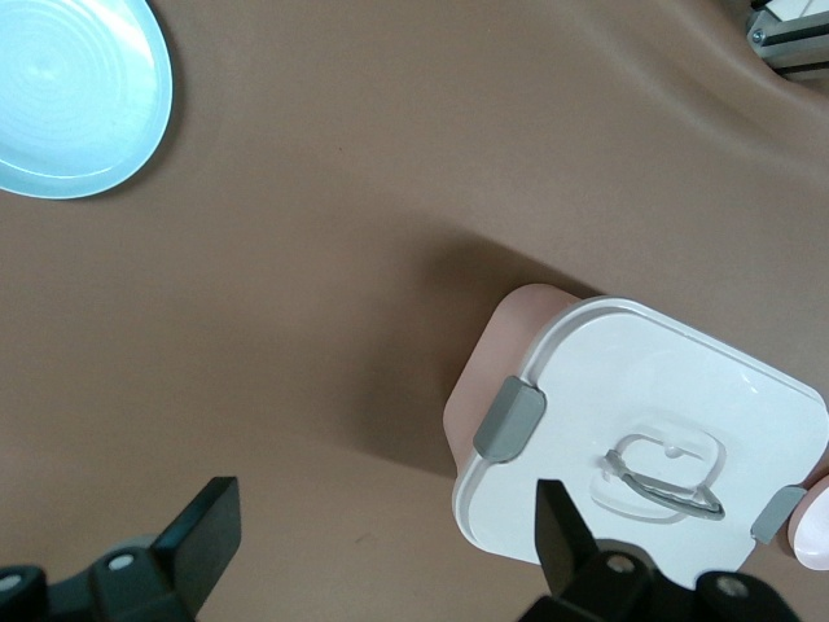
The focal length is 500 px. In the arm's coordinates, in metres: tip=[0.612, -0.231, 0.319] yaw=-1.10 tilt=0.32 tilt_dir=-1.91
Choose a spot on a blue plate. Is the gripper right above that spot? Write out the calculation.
Blue plate: at (84, 64)
Going straight down, the gripper lands at: (328, 278)
Gap right in the picture ~ -0.166 m
Gap up in the picture ~ 0.178 m
Picture right, in the arm's axes = (cos(yaw), sin(yaw)) = (cos(-1.10), sin(-1.10)) = (0.454, -0.891)
Picture up, in the arm's axes = (-sin(yaw), cos(yaw)) = (0.891, 0.454)
Move = gap right * picture right + gap up * picture up = -0.166 * (0.454, -0.891) + 0.178 * (0.891, 0.454) = (0.083, 0.229) m
Target = tip + move = (0.612, -0.231) + (0.083, 0.229) = (0.695, -0.002) m
Distance to move = sqrt(0.083**2 + 0.229**2) = 0.244 m
Lined up (within 0.02 m)? 0.244 >= 0.02, so no
